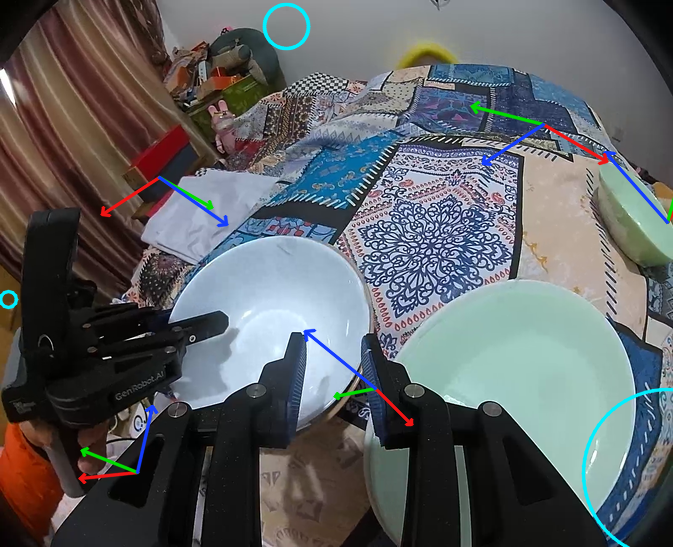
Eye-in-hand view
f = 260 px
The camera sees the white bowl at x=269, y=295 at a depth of 20 centimeters.
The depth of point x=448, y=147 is 28 centimeters.
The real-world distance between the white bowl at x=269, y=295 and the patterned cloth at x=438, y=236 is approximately 16 centimeters.
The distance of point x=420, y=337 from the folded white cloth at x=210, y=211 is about 64 centimeters.
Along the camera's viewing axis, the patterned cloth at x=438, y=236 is 22 centimeters out.
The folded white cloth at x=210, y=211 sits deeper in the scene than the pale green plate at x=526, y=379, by 50 centimeters.
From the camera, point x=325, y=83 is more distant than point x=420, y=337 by 59 centimeters.
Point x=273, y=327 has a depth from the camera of 19 centimeters.
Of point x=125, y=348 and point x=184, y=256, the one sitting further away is point x=184, y=256.
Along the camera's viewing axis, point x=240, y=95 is 113 centimeters out.
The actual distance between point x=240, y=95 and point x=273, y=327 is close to 150 centimeters.
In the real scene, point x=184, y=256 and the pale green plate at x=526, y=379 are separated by 69 centimeters, point to point.
